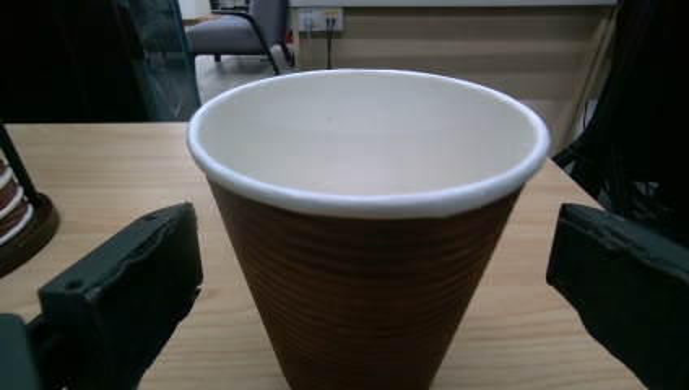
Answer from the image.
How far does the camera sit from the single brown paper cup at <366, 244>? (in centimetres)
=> 6.0 cm.
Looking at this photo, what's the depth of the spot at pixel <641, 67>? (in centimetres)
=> 102.9 cm.
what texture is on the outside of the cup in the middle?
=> Horizontal ripples or ridges
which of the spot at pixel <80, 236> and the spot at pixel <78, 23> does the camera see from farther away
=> The spot at pixel <78, 23>.
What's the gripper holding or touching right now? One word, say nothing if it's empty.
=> Nothing
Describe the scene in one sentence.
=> A brown ripple-walled paper cup with a white rim stands on a light wood table between two dark gripper fingers, with a grey chair in the background.
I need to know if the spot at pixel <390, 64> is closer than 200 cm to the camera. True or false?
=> True.
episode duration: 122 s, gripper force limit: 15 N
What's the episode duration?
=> The episode duration is 122 s.
